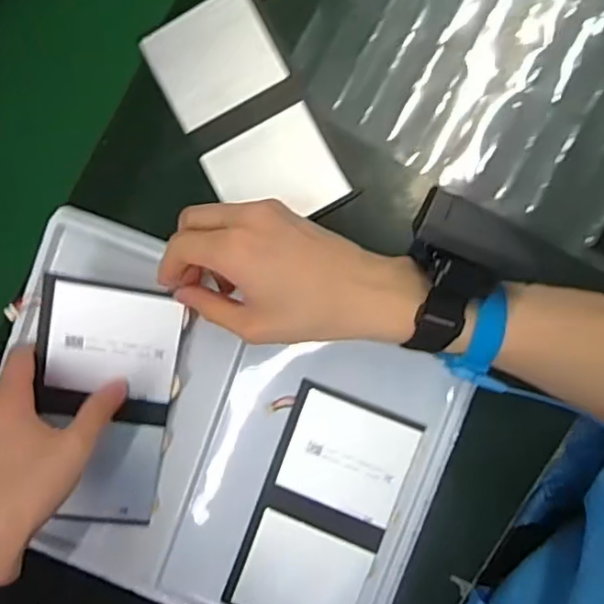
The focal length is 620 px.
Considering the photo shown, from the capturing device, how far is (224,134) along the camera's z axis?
0.444 meters

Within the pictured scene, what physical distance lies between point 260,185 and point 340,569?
0.277 m

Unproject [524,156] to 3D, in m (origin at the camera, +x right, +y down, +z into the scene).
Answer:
(0.148, -0.097, 0.410)

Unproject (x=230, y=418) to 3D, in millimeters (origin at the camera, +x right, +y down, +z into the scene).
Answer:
(-51, 83, 445)

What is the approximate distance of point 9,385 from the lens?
38.7cm

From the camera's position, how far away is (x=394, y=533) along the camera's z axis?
1.417 ft

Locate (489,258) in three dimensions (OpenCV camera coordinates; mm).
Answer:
(99, -23, 325)

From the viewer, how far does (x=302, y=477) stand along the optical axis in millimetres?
445

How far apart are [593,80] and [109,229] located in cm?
34.4

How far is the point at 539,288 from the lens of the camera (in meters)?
0.401

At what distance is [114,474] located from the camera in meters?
0.444

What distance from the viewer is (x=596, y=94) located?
0.398 meters

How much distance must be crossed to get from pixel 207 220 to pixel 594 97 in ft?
0.857

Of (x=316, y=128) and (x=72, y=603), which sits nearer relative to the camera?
(x=316, y=128)

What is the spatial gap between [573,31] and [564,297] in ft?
0.567

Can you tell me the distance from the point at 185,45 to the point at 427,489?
0.353m

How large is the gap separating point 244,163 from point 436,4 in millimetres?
170

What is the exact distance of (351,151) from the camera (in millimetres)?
435

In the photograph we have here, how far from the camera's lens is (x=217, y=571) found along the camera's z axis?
449 mm

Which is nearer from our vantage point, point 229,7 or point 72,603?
point 229,7
